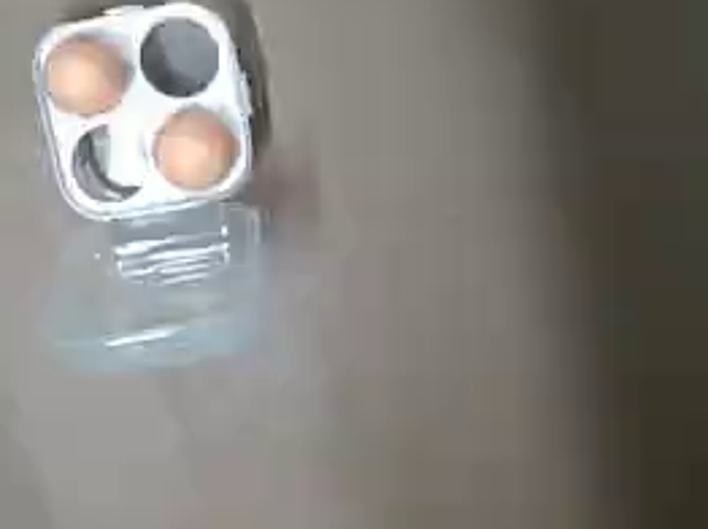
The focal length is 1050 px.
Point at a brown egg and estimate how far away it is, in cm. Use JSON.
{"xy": [193, 144], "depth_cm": 52.8}
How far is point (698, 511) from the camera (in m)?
0.61
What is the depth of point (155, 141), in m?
0.54
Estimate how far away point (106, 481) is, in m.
0.63
